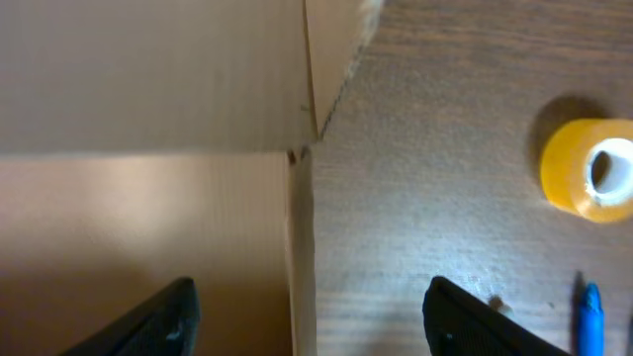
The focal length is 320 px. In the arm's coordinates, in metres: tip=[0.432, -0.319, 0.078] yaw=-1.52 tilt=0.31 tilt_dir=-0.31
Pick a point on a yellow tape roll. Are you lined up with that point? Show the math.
Yellow tape roll: pixel (587, 153)
Where the gripper would land: (299, 215)
Error right in the image: about 0.150 m
Error up in the image: about 0.035 m
Image right, in the arm's axes = (cos(yaw), sin(yaw)) = (cos(-1.52), sin(-1.52)) = (0.051, -0.999)
Image up, in the arm's axes = (-sin(yaw), cos(yaw)) = (0.999, 0.051)
Move = error right * image right + error up * image up = 0.150 * (0.051, -0.999) + 0.035 * (0.999, 0.051) = (0.043, -0.148) m
Goal = tip + move = (0.432, -0.319) + (0.043, -0.148) = (0.475, -0.467) m
Distance to move = sqrt(0.043^2 + (-0.148)^2) = 0.154 m
Lined up (within 0.02 m)? 0.154 >= 0.02, so no
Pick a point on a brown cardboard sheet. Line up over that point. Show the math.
Brown cardboard sheet: pixel (120, 223)
Where the gripper would land: (299, 215)
Error right in the image: about -0.093 m
Error up in the image: about -0.002 m
Image right, in the arm's axes = (cos(yaw), sin(yaw)) = (cos(-1.52), sin(-1.52)) = (0.051, -0.999)
Image up, in the arm's axes = (-sin(yaw), cos(yaw)) = (0.999, 0.051)
Move = error right * image right + error up * image up = -0.093 * (0.051, -0.999) + (-0.002) * (0.999, 0.051) = (-0.007, 0.093) m
Goal = tip + move = (0.432, -0.319) + (-0.007, 0.093) = (0.425, -0.226) m
Distance to move = sqrt((-0.007)^2 + 0.093^2) = 0.093 m
Lined up already (within 0.02 m)? 0.093 >= 0.02, so no
